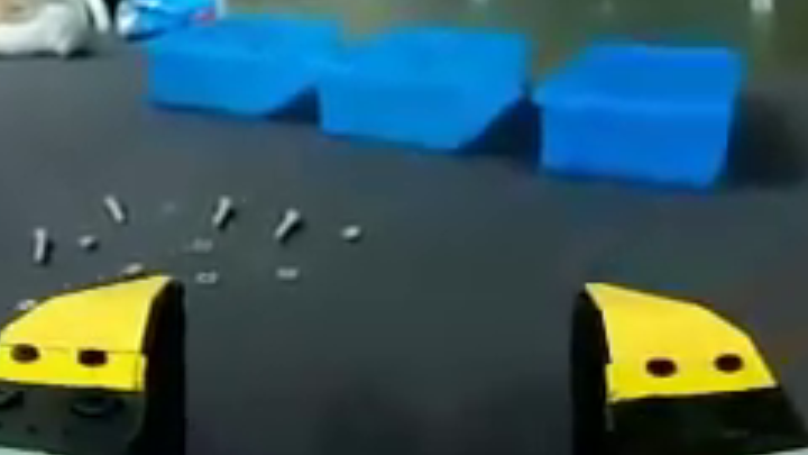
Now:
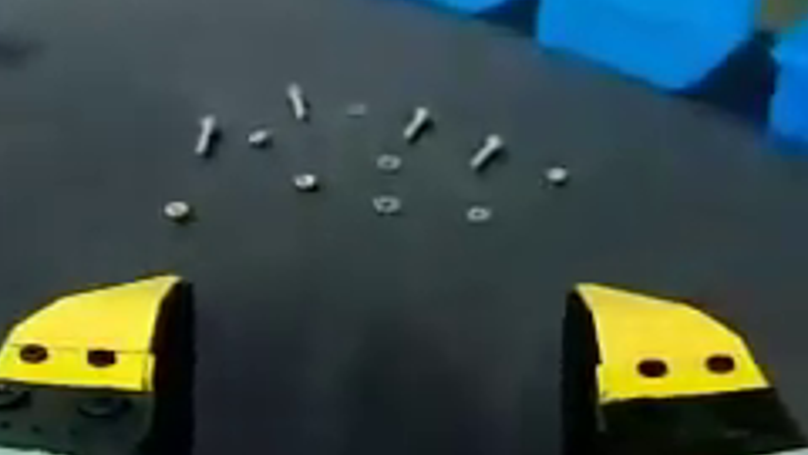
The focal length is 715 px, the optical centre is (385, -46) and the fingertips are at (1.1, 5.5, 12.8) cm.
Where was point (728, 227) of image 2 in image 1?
[512, 249]
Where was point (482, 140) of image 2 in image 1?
[281, 216]
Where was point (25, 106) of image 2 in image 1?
out of view
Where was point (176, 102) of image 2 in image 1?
[9, 220]
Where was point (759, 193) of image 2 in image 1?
[536, 218]
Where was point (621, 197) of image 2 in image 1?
[411, 242]
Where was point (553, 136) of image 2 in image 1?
[343, 205]
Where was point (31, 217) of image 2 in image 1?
out of view
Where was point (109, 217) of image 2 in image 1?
out of view
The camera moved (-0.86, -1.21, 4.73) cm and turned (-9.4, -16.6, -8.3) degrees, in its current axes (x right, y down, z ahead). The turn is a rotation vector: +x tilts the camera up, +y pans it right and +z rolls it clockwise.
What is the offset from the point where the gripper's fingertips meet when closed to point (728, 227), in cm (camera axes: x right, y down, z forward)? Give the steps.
In image 1: (512, 249)
Lens distortion: too large to triangulate
Estimated depth ≈ 26.3 cm
Right of the camera ≈ 14.6 cm
Down from the camera ≈ 11.6 cm
From the fingertips = (right, down, depth) - fingertips = (14.6, 11.6, 26.3) - (1.1, 5.5, 12.8) = (13.5, 6.1, 13.5) cm
Between the fingers? no
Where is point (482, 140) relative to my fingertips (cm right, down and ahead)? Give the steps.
In image 1: (281, 216)
Lens distortion: too large to triangulate
Estimated depth ≈ 33.4 cm
Right of the camera ≈ 4.7 cm
Down from the camera ≈ 8.9 cm
From the fingertips = (right, down, depth) - fingertips = (4.7, 8.9, 33.4) - (1.1, 5.5, 12.8) = (3.6, 3.4, 20.6) cm
Between the fingers? no
